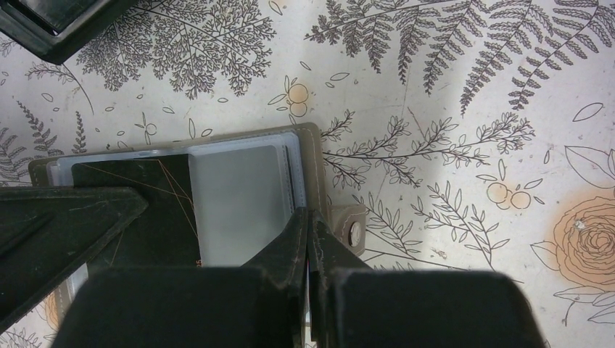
The estimated depth of the spot at <233, 34> from the camera is 161 mm.
The camera is separated from the spot at <563, 207> by 138 mm.
The z-distance from the camera to the spot at <233, 129> is 165 mm.
The spot at <137, 111> lies at roughly 175 mm from the camera.
From the look of it, the spot at <349, 223> is 152 mm from the camera.
The spot at <226, 199> lies at roughly 159 mm from the camera.
